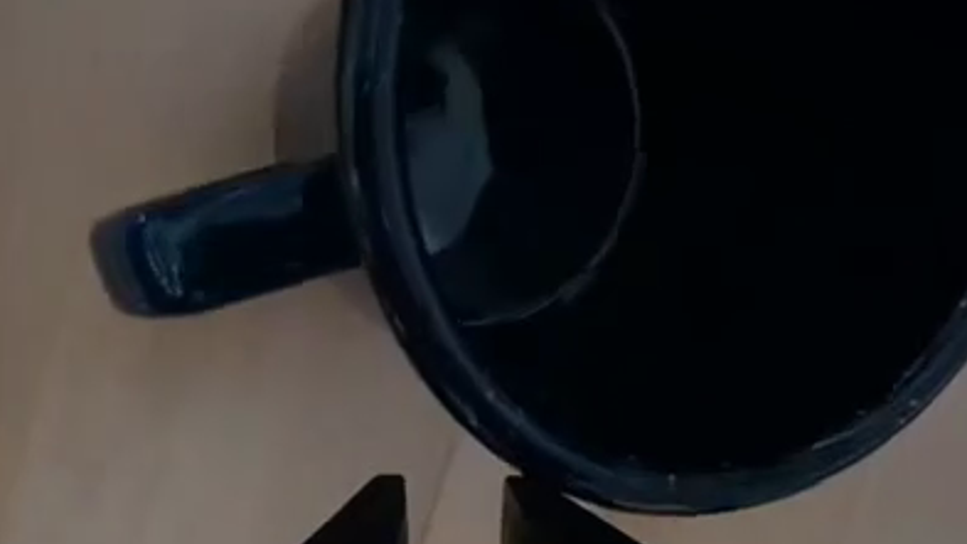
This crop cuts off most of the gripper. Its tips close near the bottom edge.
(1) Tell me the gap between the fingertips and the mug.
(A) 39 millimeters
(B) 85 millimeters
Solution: B
